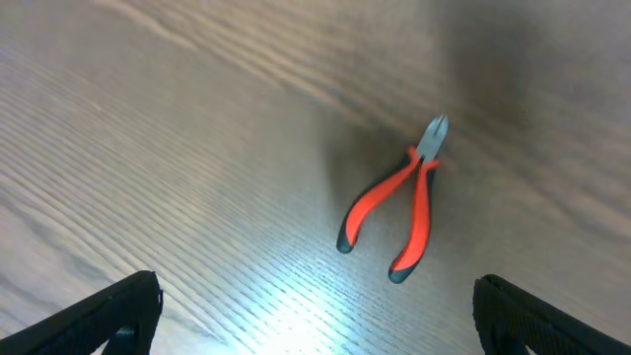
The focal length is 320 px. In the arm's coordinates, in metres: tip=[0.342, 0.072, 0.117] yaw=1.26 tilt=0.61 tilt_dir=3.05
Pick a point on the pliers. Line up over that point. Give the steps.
Pliers: at (421, 153)
Where the gripper would land: (343, 253)
Gap right in the picture ≈ 0.051 m
Gap up in the picture ≈ 0.066 m
Picture right, in the arm's axes = (cos(yaw), sin(yaw)) = (cos(1.26), sin(1.26)) = (0.306, 0.952)
Picture up, in the arm's axes = (-sin(yaw), cos(yaw)) = (-0.952, 0.306)
Move = gap right * picture right + gap up * picture up = 0.051 * (0.306, 0.952) + 0.066 * (-0.952, 0.306) = (-0.047, 0.069) m
Target = tip + move = (0.342, 0.072) + (-0.047, 0.069) = (0.295, 0.141) m
Distance to move = sqrt((-0.047)^2 + 0.069^2) = 0.083 m
Lined up before moving (within 0.02 m)? 0.083 >= 0.02, so no
